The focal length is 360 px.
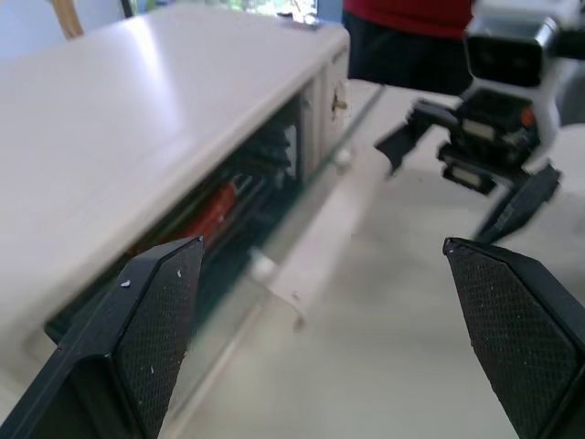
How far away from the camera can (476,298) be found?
0.087 m

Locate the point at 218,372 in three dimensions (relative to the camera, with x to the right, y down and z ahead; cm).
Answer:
(-5.8, 11.9, 28.1)

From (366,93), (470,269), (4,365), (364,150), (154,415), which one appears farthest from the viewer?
(366,93)

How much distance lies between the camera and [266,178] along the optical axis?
0.357m

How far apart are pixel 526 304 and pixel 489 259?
15 millimetres

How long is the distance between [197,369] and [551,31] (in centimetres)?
29.5

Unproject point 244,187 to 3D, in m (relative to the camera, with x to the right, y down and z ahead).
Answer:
(-0.045, -0.031, 0.342)

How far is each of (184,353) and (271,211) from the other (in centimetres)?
29.0

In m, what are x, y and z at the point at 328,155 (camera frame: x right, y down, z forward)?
(0.036, -0.064, 0.355)

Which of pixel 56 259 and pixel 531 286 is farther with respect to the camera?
pixel 56 259

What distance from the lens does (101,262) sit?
14.2cm

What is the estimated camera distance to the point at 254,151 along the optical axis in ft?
1.161

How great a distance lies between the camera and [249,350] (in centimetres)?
29.3

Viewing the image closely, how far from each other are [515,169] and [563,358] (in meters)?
0.195

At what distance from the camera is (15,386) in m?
0.138

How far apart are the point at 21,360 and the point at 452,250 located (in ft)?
0.508

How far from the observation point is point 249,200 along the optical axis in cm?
34.9

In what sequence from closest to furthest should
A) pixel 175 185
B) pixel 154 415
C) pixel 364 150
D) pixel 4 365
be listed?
1. pixel 154 415
2. pixel 4 365
3. pixel 175 185
4. pixel 364 150

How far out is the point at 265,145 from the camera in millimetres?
345

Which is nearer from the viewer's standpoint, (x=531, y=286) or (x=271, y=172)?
(x=531, y=286)

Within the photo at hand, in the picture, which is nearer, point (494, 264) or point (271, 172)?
point (494, 264)

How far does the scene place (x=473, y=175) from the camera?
0.780ft

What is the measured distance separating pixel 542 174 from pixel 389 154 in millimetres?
87
